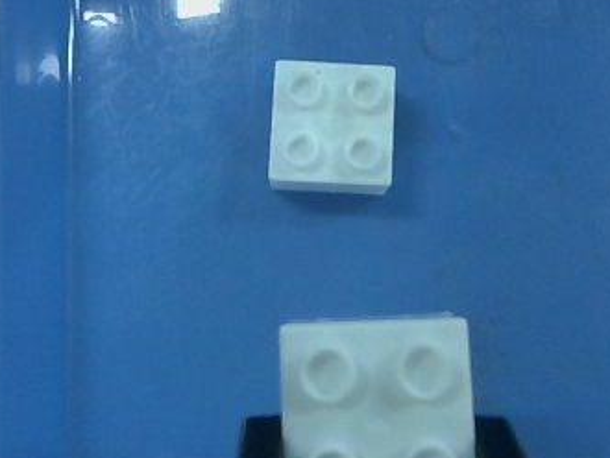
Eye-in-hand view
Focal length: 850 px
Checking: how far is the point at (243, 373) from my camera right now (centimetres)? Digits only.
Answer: 23.3
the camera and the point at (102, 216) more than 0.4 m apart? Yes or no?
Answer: No
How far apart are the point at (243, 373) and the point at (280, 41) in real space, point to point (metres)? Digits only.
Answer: 0.093
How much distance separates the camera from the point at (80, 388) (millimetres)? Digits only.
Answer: 233
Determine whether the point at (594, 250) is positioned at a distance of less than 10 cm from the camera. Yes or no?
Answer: No
